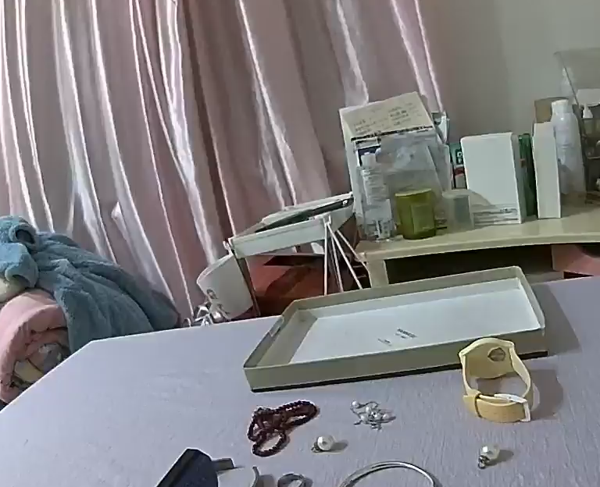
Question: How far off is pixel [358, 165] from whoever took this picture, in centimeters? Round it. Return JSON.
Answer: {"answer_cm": 105}

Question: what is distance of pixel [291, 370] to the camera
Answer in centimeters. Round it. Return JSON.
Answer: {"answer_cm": 45}

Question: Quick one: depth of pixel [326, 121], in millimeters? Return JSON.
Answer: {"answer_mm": 1281}

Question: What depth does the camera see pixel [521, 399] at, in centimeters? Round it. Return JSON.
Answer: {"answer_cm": 30}

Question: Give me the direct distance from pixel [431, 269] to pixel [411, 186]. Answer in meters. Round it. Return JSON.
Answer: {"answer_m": 0.18}

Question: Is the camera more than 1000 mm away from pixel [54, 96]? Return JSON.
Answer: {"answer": true}

